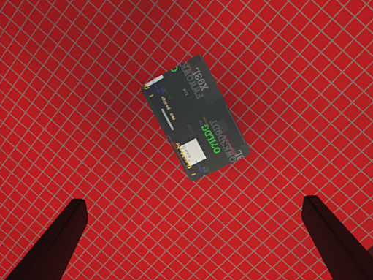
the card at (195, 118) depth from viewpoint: 22.5 centimetres
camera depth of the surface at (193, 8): 21.2 centimetres
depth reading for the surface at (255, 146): 22.4 centimetres
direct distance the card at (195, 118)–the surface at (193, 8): 8.1 centimetres
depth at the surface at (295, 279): 23.9 centimetres
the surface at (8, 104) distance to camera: 24.4 centimetres
